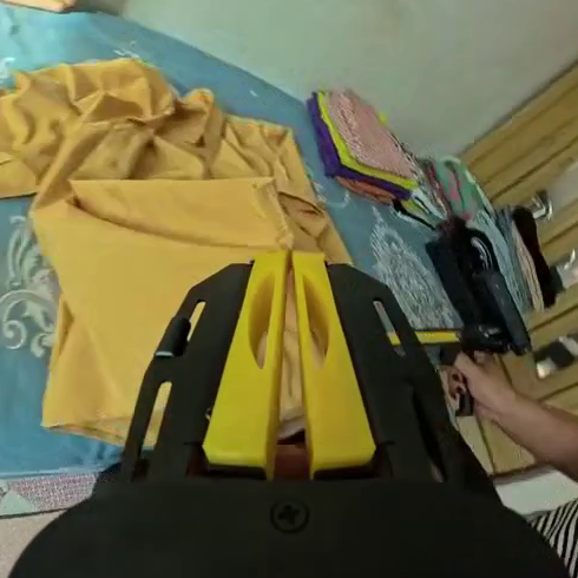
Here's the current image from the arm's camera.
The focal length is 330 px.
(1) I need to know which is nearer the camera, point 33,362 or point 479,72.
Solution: I'd say point 33,362.
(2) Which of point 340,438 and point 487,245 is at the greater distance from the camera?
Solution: My answer is point 487,245.
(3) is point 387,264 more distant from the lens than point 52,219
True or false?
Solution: true
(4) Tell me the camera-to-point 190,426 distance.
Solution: About 0.067 m.
